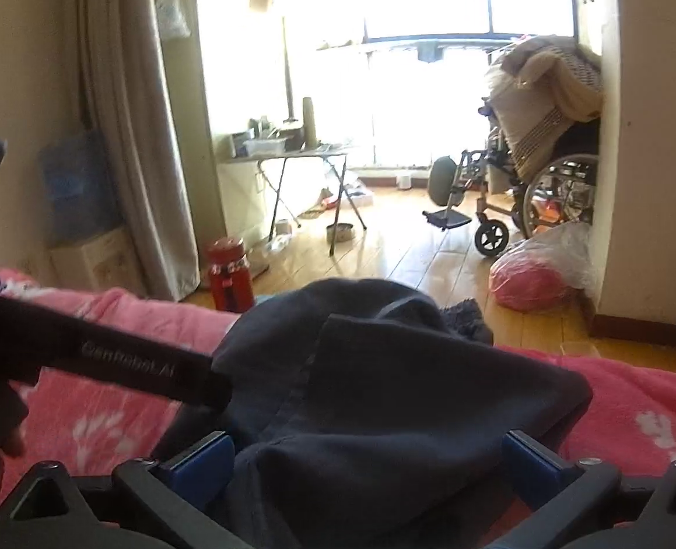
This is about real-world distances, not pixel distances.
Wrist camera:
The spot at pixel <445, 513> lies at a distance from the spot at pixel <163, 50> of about 74.0 in.
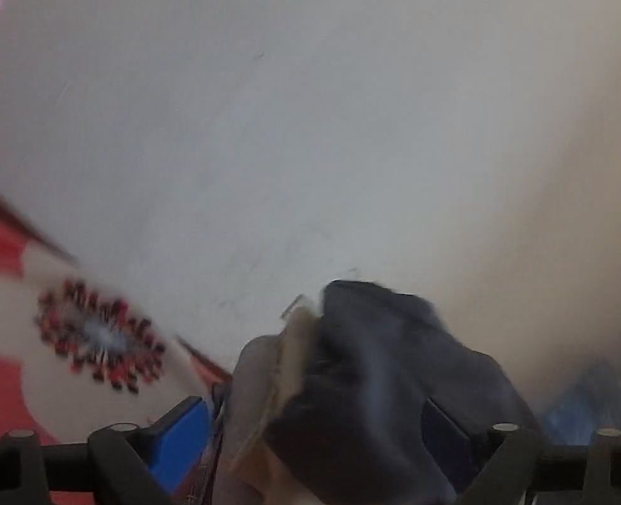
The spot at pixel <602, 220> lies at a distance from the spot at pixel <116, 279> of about 45.2 in.
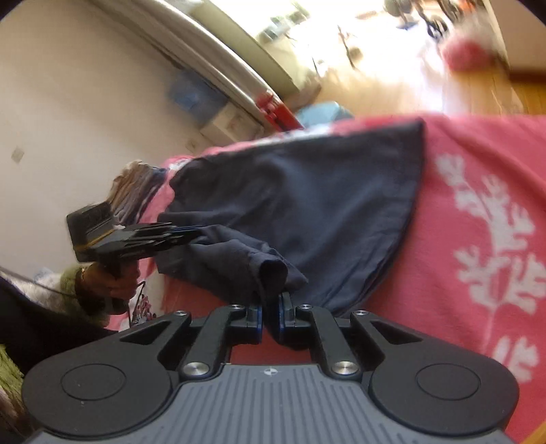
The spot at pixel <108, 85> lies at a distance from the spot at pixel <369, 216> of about 70.1 in.
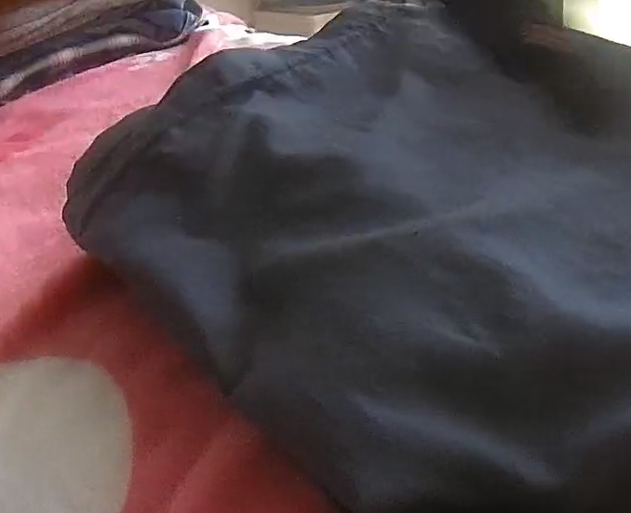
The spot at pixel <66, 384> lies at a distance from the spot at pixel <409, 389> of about 5.0 in.
